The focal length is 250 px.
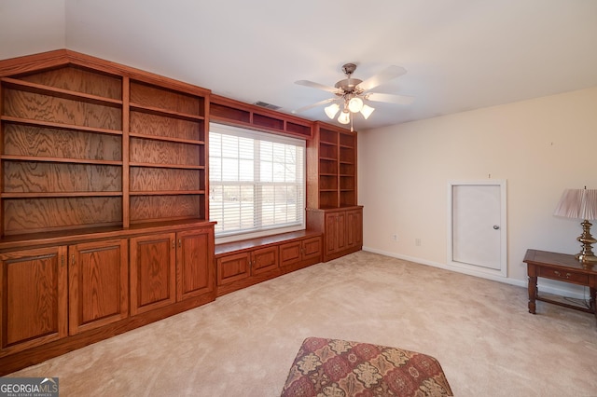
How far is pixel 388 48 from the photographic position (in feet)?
7.04

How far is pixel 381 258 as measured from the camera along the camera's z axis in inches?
190

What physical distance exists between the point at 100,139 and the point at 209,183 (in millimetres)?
1216

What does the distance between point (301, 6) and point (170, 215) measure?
2648 mm

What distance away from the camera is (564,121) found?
317 cm

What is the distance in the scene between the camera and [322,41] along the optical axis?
2064mm

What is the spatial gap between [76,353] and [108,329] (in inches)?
10.0

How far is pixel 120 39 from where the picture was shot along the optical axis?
206 centimetres

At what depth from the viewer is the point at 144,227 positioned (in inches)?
99.6

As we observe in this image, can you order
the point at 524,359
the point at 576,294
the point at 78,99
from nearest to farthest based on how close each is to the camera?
the point at 524,359 < the point at 78,99 < the point at 576,294

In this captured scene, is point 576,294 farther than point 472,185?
No

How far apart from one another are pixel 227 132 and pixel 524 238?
14.8 ft

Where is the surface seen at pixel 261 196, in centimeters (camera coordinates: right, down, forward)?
(-62, -4, 417)

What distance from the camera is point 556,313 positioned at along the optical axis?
108 inches

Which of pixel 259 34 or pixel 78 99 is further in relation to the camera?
pixel 78 99

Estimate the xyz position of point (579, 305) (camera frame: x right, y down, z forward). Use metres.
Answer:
(3.33, 1.27, 2.93)

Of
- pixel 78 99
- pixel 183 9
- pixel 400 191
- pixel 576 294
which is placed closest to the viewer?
pixel 183 9

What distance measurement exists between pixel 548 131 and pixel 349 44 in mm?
3157

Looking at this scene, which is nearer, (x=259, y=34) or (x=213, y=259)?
(x=259, y=34)

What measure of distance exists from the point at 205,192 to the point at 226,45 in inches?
65.2

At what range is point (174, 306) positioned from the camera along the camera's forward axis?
273 centimetres

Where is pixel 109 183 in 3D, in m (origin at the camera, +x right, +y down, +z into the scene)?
(-2.04, -0.17, 2.68)

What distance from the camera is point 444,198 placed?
14.0 ft
